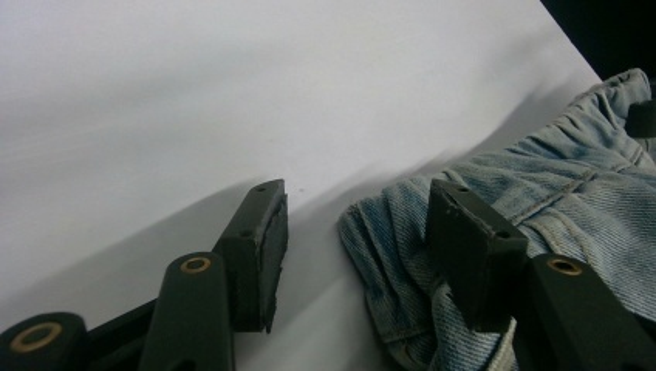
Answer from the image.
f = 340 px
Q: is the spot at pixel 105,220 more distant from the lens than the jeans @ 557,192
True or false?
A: False
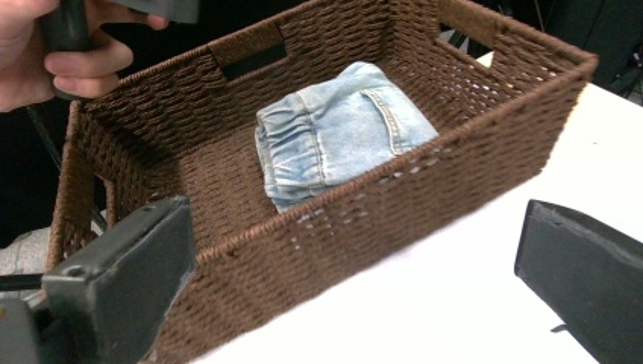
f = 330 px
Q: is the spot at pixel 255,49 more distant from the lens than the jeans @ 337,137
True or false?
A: True
